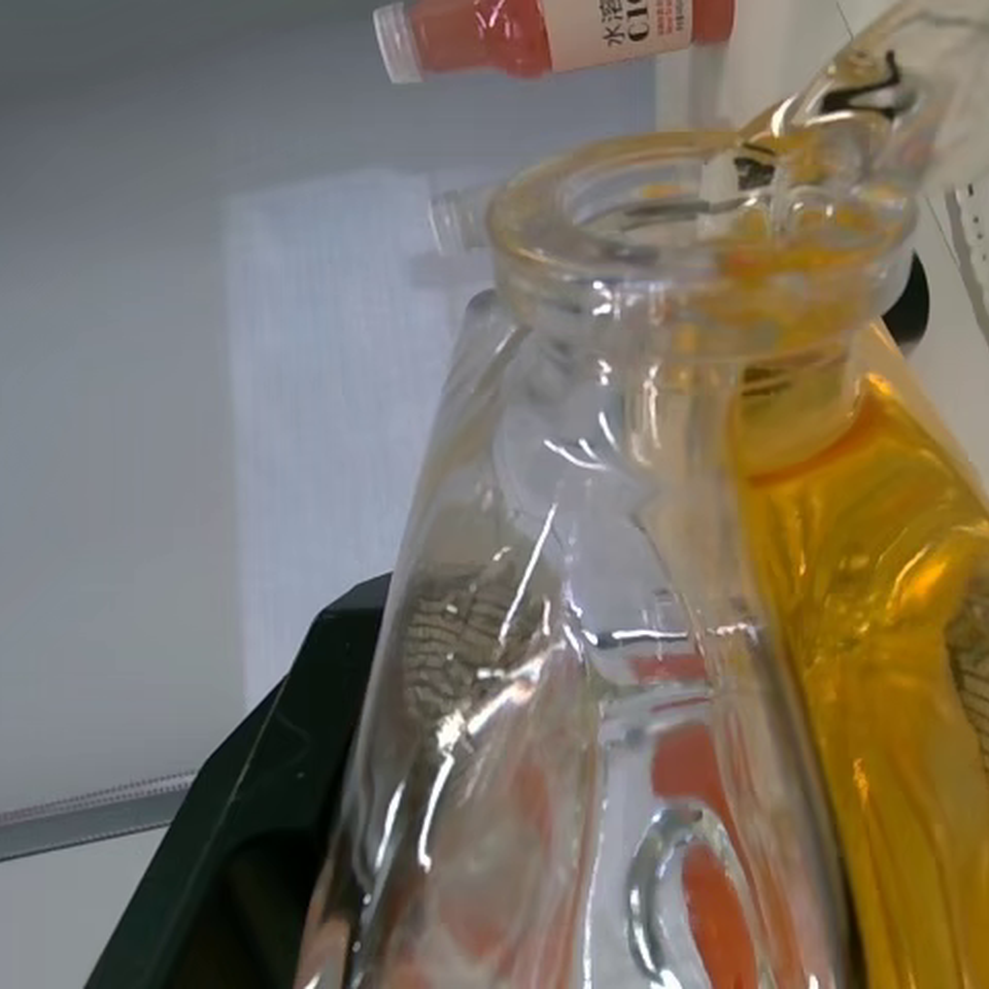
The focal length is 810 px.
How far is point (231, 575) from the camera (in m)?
0.587
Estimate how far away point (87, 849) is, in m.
0.508
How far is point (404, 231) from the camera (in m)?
0.684
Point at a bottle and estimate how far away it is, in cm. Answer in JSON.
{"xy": [526, 40], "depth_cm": 44.3}
